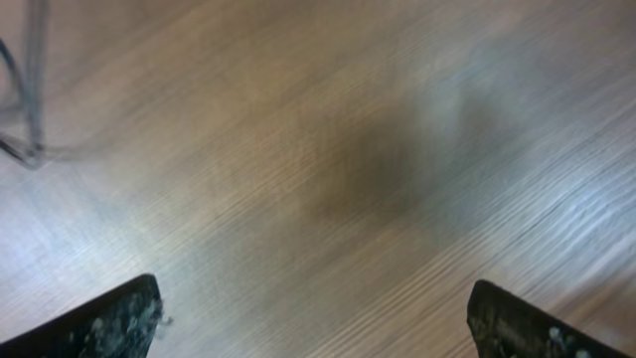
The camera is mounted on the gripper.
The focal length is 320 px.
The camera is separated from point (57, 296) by 23.3 centimeters.
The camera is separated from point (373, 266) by 26.2 centimeters.
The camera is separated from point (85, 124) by 23.1 centimeters.
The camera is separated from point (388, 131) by 26.0 centimeters.
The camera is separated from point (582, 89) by 28.1 centimeters.
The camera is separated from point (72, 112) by 22.9 centimeters.
